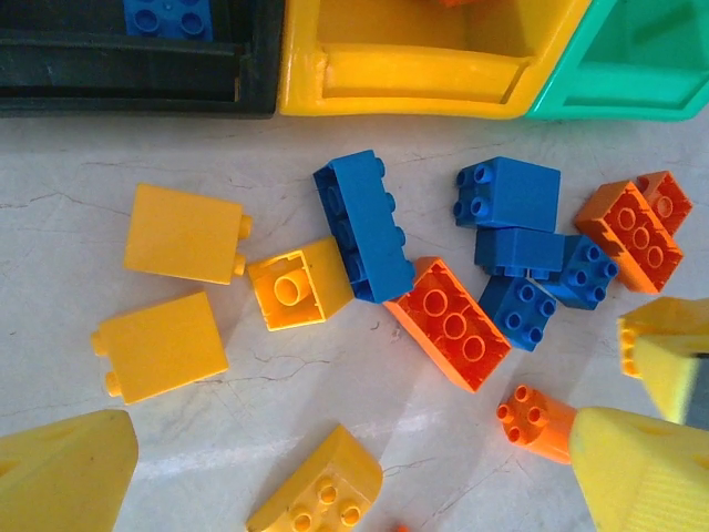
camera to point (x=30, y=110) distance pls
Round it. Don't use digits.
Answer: Six inches.
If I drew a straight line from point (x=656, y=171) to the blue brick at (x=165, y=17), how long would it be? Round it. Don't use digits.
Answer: Twelve inches.
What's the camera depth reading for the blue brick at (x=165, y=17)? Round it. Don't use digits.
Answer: Seven inches.
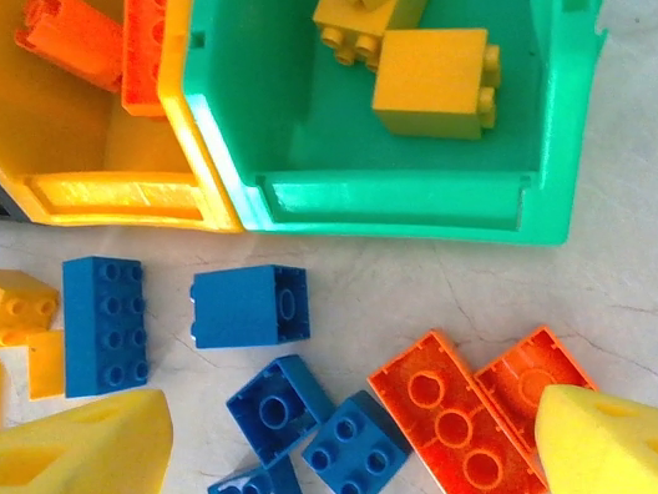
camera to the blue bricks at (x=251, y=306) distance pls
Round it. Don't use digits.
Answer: Eight inches.
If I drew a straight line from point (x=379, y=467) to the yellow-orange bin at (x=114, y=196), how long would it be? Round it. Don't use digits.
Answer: Six inches.
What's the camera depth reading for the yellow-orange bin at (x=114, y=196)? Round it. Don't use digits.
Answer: Nine inches.
